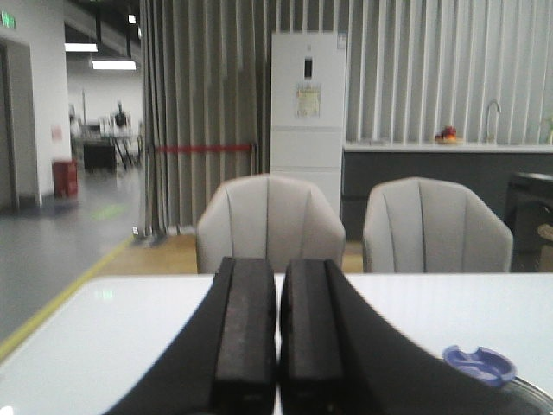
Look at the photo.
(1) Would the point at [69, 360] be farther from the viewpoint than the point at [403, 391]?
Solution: Yes
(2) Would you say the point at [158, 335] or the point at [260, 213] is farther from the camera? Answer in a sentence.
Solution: The point at [260, 213] is further away.
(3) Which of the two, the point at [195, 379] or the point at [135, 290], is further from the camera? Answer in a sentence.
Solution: I'd go with the point at [135, 290].
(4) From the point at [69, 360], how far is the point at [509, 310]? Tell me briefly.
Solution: 74.8 cm or so.
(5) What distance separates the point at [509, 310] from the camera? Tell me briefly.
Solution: Somewhere near 79.3 cm.
